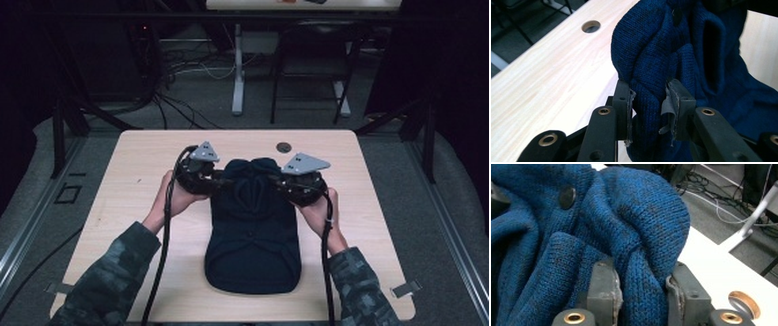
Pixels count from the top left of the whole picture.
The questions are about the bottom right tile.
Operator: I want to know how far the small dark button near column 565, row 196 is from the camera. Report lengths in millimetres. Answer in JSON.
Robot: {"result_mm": 124}
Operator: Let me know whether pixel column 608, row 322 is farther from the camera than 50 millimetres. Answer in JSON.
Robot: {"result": true}
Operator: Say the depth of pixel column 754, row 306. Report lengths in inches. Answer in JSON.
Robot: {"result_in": 14.8}
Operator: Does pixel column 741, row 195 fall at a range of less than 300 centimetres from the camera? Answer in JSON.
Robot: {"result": true}
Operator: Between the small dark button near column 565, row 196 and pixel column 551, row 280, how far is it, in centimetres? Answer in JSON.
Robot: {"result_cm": 4.9}
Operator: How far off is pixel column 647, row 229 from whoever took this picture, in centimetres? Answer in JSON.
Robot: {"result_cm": 8.6}
